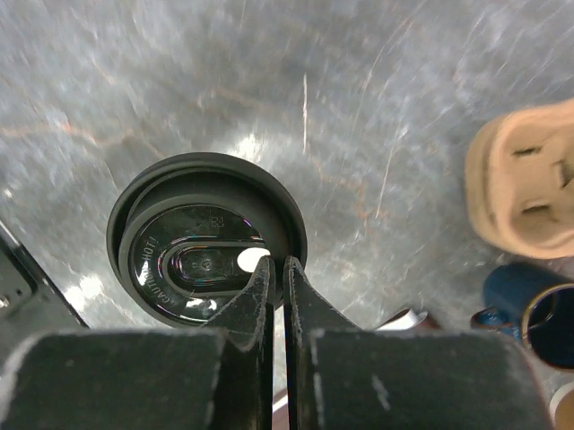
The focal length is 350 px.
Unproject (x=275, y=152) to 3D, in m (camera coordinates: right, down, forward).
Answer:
(-0.009, -0.059, 0.327)

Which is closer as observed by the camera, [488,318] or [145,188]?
[145,188]

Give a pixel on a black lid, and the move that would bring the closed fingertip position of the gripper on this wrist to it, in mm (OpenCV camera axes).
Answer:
[207, 240], offset (-30, -11, -6)

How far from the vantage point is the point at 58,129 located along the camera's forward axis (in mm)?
349

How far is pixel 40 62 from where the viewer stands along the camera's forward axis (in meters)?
0.34

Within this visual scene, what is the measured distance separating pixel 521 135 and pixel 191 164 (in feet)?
0.78

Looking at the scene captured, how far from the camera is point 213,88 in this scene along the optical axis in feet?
1.07

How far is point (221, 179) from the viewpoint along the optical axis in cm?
13.9

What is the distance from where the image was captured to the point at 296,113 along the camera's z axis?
321 millimetres

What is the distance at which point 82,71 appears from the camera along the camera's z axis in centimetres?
34.0

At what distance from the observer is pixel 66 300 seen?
36.9cm

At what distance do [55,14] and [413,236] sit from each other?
1.320 ft

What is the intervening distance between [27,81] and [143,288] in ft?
1.06

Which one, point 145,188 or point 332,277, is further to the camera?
point 332,277

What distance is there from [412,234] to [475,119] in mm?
114

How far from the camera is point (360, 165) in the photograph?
0.32 meters

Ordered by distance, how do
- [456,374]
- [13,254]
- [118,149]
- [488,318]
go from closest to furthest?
1. [456,374]
2. [488,318]
3. [118,149]
4. [13,254]

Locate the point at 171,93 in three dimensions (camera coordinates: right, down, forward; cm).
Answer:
(-10.8, -11.6, 33.2)
